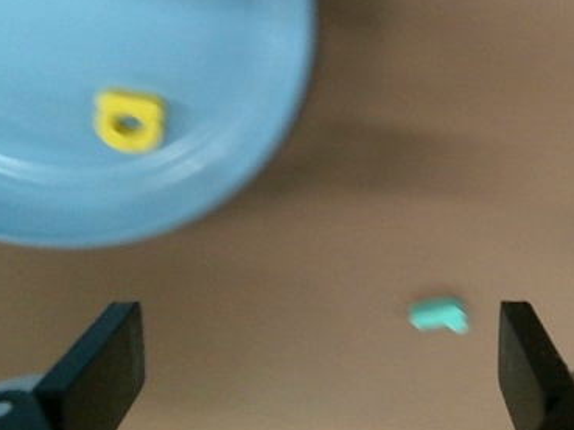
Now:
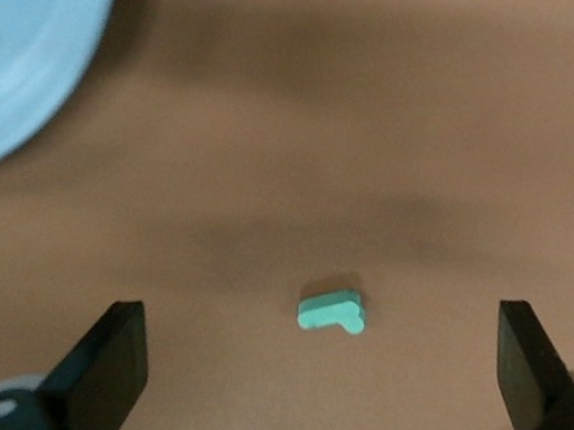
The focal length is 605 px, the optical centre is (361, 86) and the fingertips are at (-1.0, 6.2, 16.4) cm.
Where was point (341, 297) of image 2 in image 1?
[445, 301]
